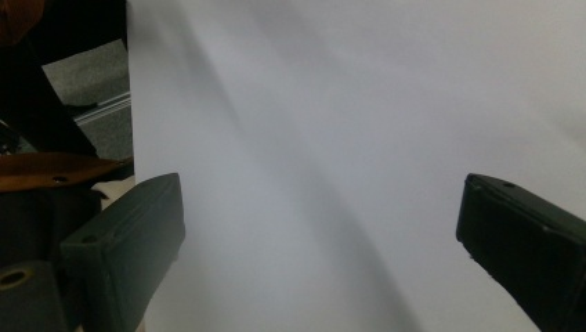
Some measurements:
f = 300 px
measured depth of the spot at pixel (199, 235): 18.1 cm
farther target (the spot at pixel (477, 271), the spot at pixel (285, 159)): the spot at pixel (285, 159)
the spot at pixel (43, 170) range from camera: 32.8 cm
depth reading for the spot at pixel (471, 305): 14.2 cm
the spot at pixel (14, 199)/the spot at pixel (436, 256) closer to camera: the spot at pixel (436, 256)
straight-line distance the spot at pixel (436, 256) to the spot at pixel (199, 235): 13.4 cm
